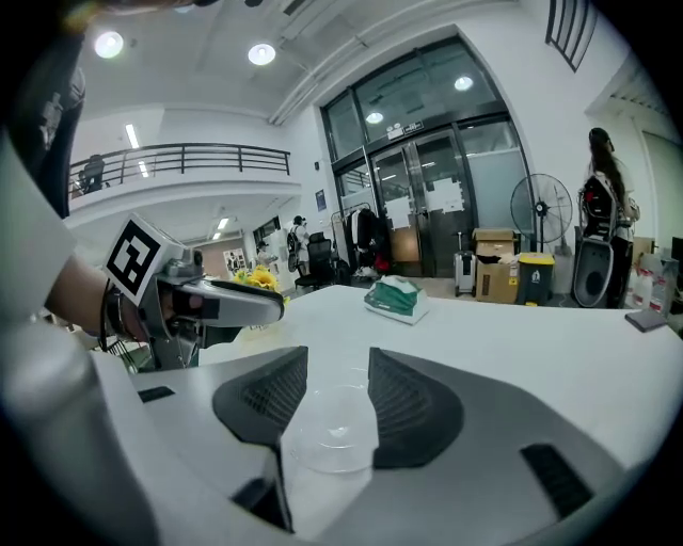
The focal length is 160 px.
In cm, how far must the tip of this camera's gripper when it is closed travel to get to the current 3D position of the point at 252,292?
15.1

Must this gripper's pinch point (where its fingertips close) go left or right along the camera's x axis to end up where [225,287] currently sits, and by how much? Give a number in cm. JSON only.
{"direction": "left", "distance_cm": 14.4}

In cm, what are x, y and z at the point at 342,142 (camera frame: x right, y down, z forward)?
(1.2, -296.7, 317.4)

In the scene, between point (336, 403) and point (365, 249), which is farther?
point (365, 249)

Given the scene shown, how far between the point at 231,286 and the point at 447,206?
2898 millimetres

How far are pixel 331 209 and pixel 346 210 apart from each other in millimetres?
339

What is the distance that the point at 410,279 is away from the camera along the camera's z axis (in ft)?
9.343

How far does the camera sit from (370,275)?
10.009ft

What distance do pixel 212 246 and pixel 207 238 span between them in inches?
14.48

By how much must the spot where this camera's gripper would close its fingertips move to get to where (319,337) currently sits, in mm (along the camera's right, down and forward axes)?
(-46, 110, 260)

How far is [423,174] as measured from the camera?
2.281m

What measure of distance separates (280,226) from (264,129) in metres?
2.921

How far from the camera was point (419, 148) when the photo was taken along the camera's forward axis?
7.076 ft

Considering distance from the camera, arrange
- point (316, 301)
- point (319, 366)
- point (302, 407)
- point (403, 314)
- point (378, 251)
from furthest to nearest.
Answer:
1. point (378, 251)
2. point (316, 301)
3. point (403, 314)
4. point (319, 366)
5. point (302, 407)

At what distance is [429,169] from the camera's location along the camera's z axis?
7.166ft

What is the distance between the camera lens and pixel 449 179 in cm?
203.7

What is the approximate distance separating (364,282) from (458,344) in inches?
115.18

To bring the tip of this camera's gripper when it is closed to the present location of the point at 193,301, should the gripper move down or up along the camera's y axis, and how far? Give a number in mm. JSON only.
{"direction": "up", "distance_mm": 24}

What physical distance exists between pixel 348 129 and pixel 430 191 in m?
2.388

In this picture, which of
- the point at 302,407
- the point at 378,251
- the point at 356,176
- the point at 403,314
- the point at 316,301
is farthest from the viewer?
the point at 356,176

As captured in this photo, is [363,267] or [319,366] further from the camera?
[363,267]

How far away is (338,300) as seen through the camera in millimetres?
581

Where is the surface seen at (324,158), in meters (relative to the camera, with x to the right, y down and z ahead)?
(-0.375, -2.522, 3.210)

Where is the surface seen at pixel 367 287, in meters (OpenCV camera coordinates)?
(0.469, 0.320, 2.857)

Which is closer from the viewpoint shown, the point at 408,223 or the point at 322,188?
the point at 408,223

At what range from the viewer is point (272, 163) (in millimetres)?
3471

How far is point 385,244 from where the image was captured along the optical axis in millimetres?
2779
